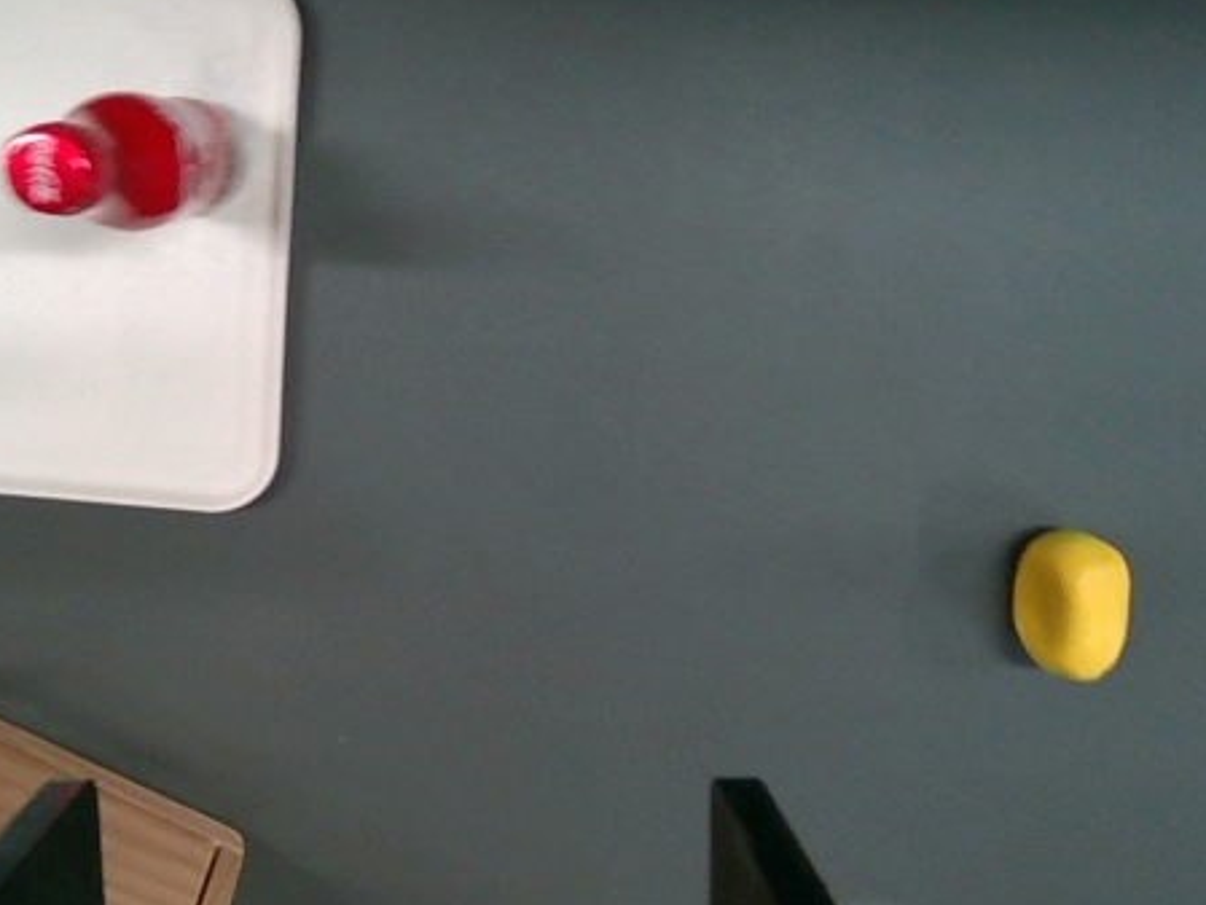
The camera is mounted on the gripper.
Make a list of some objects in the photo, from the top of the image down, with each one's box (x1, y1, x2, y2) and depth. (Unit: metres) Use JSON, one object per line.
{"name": "red bottle", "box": [3, 94, 236, 228], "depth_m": 0.348}
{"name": "yellow lemon", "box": [1013, 529, 1131, 682], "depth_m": 0.523}

